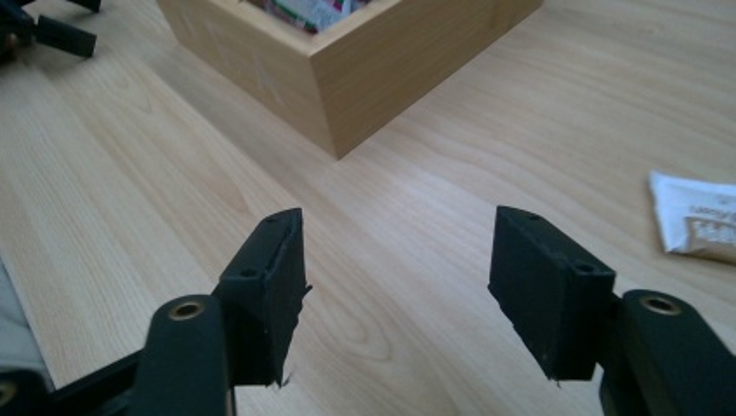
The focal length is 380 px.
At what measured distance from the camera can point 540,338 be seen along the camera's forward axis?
0.259ft

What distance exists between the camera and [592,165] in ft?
0.70

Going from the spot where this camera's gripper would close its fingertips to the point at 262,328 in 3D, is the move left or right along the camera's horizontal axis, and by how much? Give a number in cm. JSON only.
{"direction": "left", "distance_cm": 2.8}

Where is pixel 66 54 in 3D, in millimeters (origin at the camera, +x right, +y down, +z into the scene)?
(-290, -148, 362)

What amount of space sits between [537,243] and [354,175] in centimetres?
15.8

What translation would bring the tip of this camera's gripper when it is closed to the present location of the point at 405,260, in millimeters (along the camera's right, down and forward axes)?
(11, 21, 81)

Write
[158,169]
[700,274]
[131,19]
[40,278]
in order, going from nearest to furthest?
1. [700,274]
2. [40,278]
3. [158,169]
4. [131,19]

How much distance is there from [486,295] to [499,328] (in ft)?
0.05

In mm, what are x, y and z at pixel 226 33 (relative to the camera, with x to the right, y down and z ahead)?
(-92, -114, 245)

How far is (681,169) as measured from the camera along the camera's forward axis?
20.6 centimetres

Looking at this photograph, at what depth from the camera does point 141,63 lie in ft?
1.10

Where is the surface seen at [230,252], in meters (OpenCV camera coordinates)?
(-0.076, 0.025, 0.209)

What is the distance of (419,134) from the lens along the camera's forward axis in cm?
24.3

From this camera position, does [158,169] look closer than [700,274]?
No

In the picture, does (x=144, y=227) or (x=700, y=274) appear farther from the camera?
(x=144, y=227)

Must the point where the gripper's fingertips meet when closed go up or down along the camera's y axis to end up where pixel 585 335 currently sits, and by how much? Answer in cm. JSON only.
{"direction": "down", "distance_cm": 1.8}

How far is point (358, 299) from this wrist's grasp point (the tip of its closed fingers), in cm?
8.2

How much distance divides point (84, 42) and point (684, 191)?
1.529 ft

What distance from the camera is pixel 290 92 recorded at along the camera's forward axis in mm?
225

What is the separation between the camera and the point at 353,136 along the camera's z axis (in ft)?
0.77

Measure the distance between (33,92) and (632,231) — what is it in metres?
0.46

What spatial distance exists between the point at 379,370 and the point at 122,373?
0.12m

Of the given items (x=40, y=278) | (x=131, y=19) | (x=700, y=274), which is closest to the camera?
(x=700, y=274)

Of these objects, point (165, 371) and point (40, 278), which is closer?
point (165, 371)

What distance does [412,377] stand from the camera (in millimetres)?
162

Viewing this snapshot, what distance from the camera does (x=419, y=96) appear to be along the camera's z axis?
0.26 m

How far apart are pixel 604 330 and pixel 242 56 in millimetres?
251
